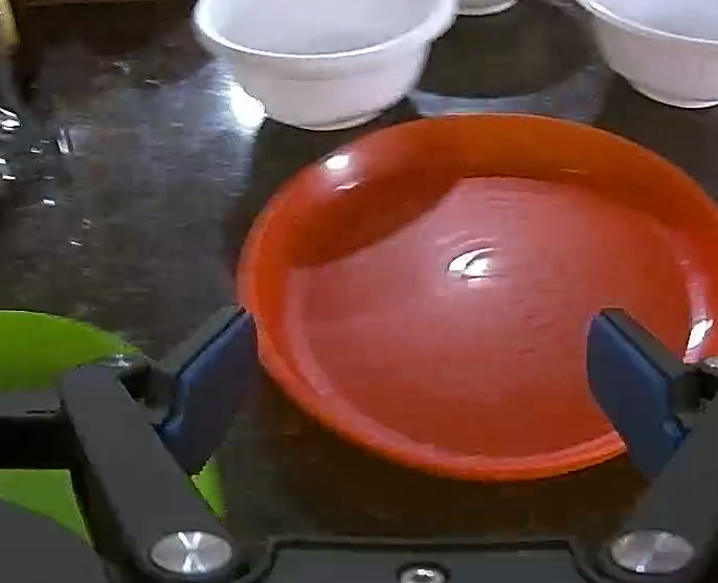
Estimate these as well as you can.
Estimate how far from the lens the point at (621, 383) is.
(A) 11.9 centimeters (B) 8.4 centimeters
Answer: A
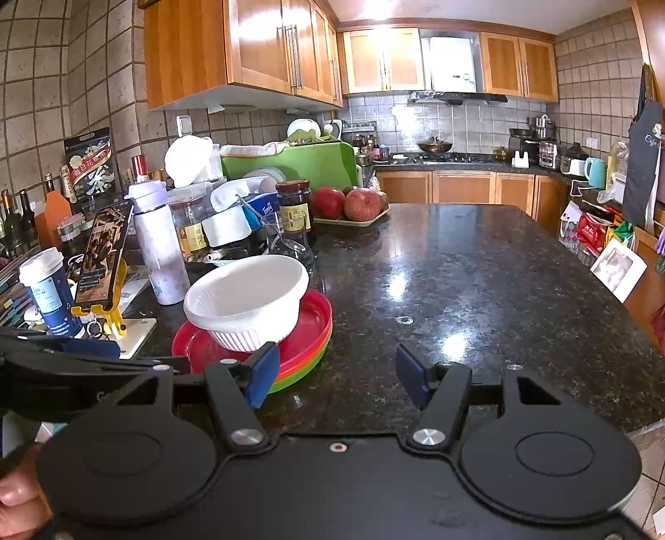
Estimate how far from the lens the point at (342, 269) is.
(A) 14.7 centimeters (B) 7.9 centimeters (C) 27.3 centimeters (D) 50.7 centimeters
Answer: D
